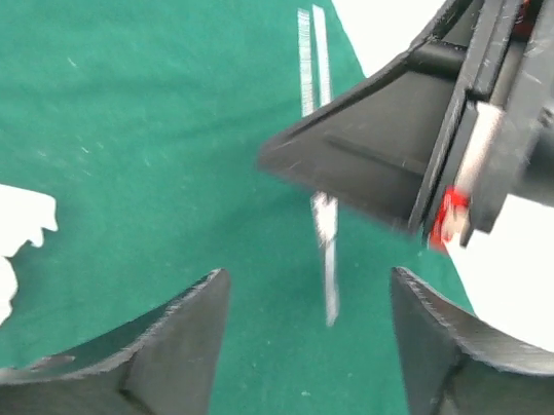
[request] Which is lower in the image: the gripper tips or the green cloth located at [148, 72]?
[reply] the gripper tips
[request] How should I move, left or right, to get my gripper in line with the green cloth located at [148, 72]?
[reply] left
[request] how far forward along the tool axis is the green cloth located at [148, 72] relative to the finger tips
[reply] 6.7 inches
